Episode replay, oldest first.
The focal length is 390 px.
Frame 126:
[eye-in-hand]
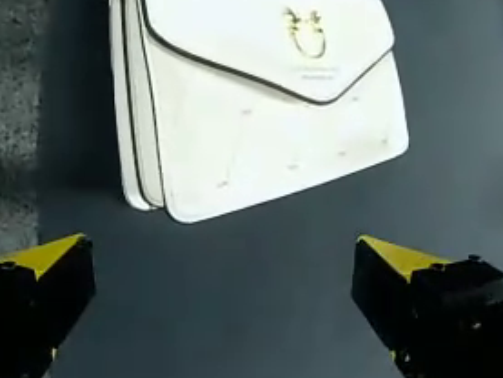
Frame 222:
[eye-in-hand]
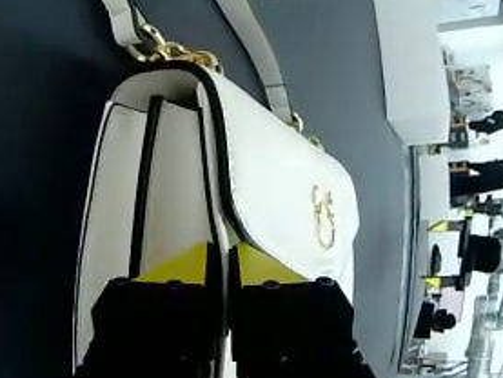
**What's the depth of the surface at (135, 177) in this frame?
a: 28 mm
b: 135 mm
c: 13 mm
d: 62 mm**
b

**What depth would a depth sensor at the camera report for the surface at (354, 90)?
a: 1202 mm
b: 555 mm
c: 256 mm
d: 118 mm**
b

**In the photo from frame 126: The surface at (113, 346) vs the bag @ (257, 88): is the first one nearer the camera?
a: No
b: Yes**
a

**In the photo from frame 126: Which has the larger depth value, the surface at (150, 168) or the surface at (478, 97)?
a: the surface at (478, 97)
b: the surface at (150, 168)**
a

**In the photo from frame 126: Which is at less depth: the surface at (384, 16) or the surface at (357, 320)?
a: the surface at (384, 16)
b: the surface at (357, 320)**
a

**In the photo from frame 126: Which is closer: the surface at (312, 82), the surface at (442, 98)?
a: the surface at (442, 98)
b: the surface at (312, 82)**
b

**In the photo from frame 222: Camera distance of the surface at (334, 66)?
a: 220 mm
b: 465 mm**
b

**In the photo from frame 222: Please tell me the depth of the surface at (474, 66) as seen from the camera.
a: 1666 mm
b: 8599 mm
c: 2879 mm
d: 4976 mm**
d

